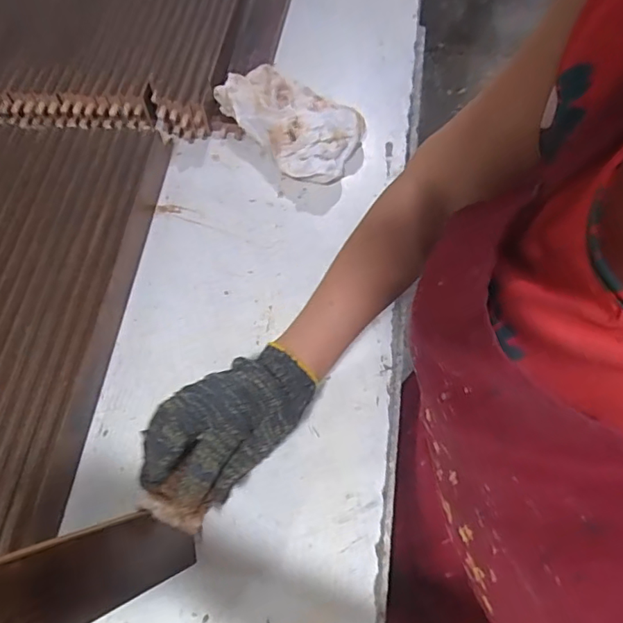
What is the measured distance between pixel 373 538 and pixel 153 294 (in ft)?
1.087

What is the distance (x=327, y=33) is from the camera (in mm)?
765

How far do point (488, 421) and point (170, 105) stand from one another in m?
0.556

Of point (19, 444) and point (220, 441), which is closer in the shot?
point (220, 441)

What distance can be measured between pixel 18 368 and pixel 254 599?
0.956ft

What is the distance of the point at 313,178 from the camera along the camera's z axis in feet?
2.043

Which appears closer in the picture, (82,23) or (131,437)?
(131,437)

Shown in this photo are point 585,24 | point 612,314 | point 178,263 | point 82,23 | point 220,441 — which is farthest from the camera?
point 82,23

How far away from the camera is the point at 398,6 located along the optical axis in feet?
2.588

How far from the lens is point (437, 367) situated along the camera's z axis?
26.5cm

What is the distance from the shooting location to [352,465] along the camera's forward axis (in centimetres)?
49.1

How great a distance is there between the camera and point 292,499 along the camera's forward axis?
0.478 metres

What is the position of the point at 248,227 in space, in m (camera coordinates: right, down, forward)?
(-0.073, -0.098, 0.610)

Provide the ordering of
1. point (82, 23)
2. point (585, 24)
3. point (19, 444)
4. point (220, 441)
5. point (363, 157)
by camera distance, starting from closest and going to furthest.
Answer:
point (585, 24) → point (220, 441) → point (19, 444) → point (363, 157) → point (82, 23)

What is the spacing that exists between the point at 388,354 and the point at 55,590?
0.350 meters

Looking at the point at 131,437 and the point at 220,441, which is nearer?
the point at 220,441

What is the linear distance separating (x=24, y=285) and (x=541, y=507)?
493 millimetres

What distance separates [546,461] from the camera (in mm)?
211

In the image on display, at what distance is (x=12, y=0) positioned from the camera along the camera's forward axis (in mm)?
692

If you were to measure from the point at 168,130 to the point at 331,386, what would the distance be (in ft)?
1.279

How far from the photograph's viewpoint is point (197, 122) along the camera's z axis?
0.648 metres

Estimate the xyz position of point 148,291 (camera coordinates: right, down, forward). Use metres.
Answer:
(-0.177, -0.022, 0.572)

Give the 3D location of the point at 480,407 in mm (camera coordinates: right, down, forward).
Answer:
(77, 44, 240)
